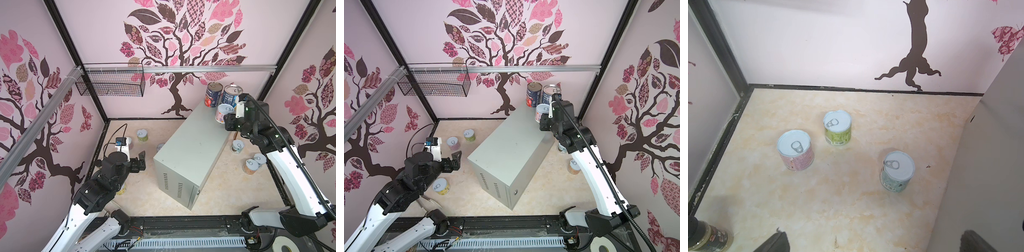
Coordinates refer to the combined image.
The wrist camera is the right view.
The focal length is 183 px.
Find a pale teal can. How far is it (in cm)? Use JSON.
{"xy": [897, 171], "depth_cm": 41.4}
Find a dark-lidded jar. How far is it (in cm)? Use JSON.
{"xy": [697, 236], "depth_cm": 27.6}
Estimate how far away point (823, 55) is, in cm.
59.5
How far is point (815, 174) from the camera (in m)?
0.453
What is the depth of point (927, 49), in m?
0.623
